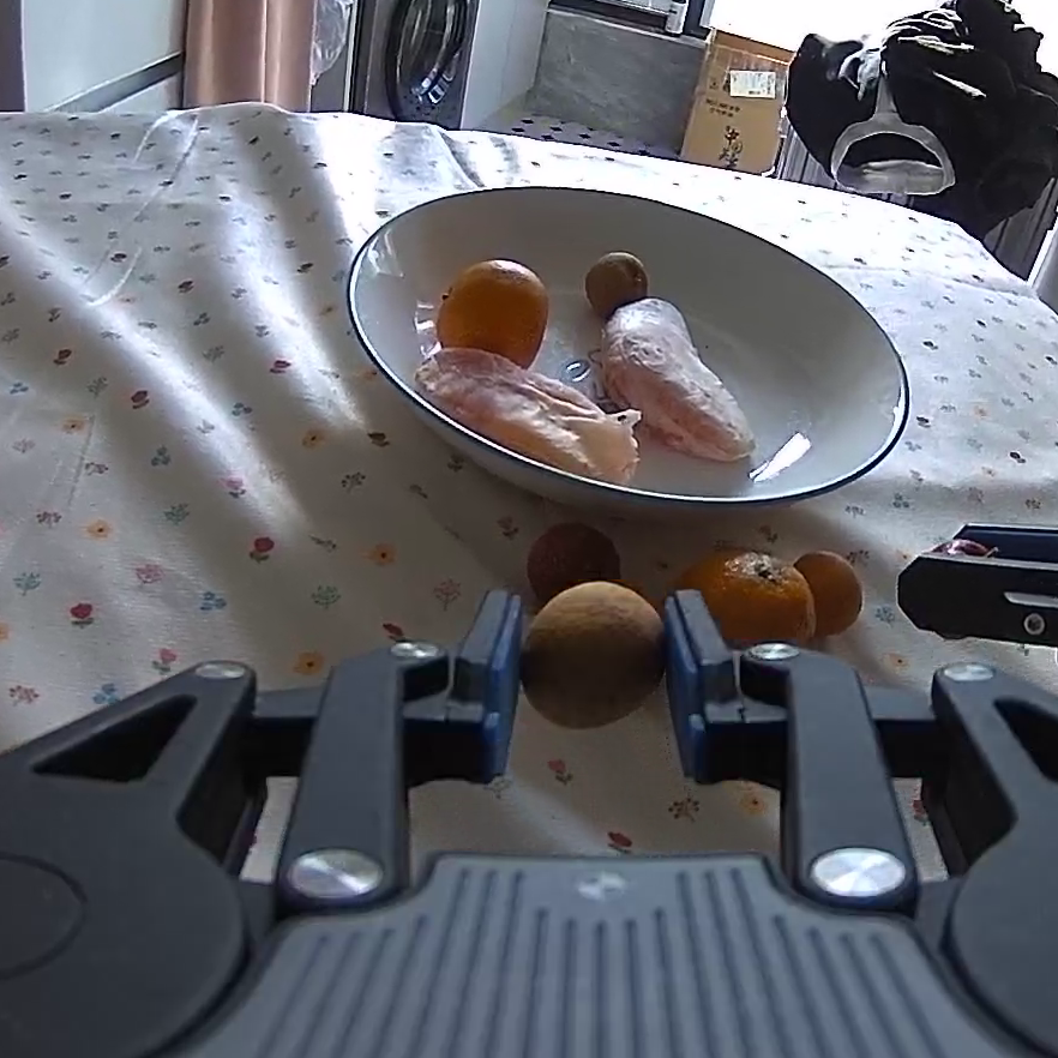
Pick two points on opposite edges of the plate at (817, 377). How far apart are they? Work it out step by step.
True size ≈ 19.9 cm
Opposite edges: (348, 296), (906, 413)
Size in the image = √((906 - 348)² + (413 - 296)²) = 570 px
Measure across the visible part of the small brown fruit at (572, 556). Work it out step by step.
True size ≈ 2.5 cm
Opposite edges: (527, 571), (614, 544)
Size in the image = √((614 - 527)² + (571 - 544)²) = 91 px
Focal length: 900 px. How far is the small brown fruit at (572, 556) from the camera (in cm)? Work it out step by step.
Distance = focal length · true size / size in the image = 900 · 2.5 / 91 = 24.7 cm
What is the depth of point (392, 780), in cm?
7.3
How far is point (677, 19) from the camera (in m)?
2.67
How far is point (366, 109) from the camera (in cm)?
170.8
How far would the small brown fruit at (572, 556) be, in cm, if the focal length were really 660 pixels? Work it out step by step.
Distance = focal length · true size / size in the image = 660 · 2.5 / 91 = 18.1 cm
